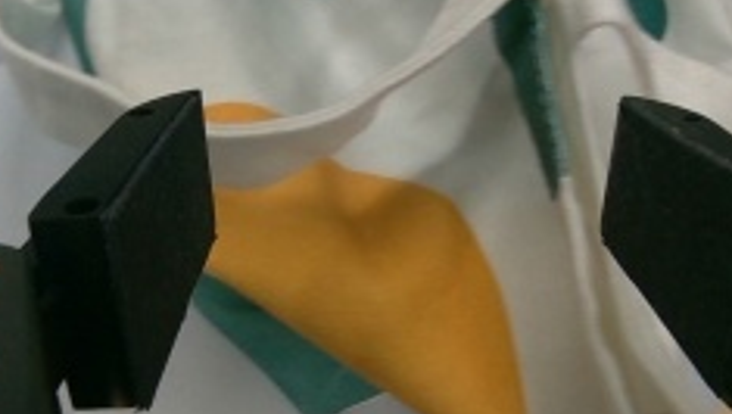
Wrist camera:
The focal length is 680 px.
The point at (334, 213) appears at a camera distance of 16.9 centimeters.
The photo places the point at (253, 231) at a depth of 16.1 centimeters.
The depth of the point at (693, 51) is 26.3 centimeters.
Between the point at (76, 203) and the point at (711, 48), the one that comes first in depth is the point at (76, 203).
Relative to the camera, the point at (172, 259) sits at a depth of 9.1 centimeters.
